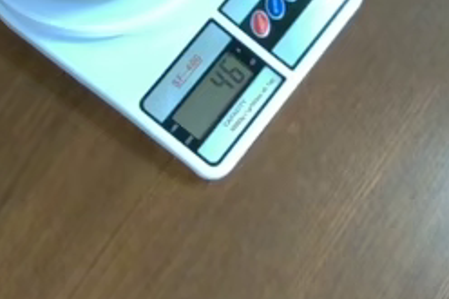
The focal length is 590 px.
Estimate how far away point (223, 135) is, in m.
0.33
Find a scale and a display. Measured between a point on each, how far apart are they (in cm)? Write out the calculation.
Scale: pixel (194, 51), depth: about 33.3 cm
Display: pixel (227, 78), depth: about 33.3 cm
Difference in the image plane: about 2.4 cm
Depth difference = 33.3 - 33.3 = 0.0 cm
Straight-line distance = sqrt(difference in the image plane^2 + depth difference^2) = sqrt(2.4^2 + 0.0^2) = 2.4 cm
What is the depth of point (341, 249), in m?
0.33
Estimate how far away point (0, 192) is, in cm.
33.6
